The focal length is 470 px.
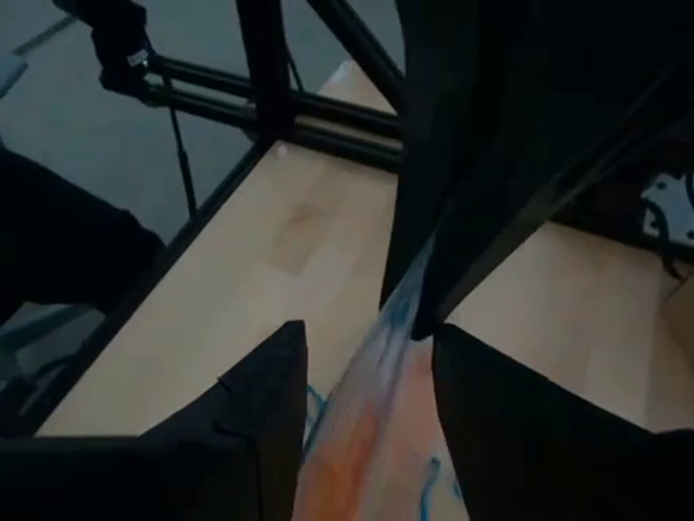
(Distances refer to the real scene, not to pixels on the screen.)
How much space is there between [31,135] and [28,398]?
184.5 cm

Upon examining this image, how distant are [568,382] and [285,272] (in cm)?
25.9

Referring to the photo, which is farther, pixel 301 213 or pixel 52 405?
pixel 301 213

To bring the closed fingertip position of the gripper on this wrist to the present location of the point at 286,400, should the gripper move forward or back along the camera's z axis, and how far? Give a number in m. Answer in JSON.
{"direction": "back", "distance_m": 0.033}

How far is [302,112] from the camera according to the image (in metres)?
0.575

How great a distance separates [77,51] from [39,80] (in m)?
0.259

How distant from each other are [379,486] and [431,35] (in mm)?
323

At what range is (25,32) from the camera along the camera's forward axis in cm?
226.7

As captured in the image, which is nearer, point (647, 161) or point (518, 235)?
point (518, 235)

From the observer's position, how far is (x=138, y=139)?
5.747ft

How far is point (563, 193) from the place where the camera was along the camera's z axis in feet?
0.287

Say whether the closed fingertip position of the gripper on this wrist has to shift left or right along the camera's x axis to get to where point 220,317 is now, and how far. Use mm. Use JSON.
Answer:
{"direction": "left", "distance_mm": 119}

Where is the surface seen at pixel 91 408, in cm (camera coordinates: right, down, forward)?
(-20.9, 12.1, 37.1)

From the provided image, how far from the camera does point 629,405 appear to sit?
0.369 meters

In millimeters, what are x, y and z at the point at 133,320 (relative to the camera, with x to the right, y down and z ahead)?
(-196, 55, 421)

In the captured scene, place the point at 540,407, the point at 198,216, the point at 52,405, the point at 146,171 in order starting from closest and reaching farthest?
1. the point at 540,407
2. the point at 52,405
3. the point at 198,216
4. the point at 146,171

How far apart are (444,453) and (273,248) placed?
0.798 ft

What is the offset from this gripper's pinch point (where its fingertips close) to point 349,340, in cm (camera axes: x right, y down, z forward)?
(-0.3, 5.0, 29.7)

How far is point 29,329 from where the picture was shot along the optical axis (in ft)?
3.333

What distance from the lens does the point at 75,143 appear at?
68.87 inches

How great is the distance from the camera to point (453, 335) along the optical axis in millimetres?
94

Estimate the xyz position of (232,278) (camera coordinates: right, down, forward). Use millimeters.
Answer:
(-111, 17, 447)

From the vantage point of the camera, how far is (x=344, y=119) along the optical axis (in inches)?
22.13

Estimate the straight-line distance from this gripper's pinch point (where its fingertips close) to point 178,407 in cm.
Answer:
31.4

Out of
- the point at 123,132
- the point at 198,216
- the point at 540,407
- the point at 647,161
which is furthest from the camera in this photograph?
the point at 123,132

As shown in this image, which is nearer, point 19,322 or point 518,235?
point 518,235

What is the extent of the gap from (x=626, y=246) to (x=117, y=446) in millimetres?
511
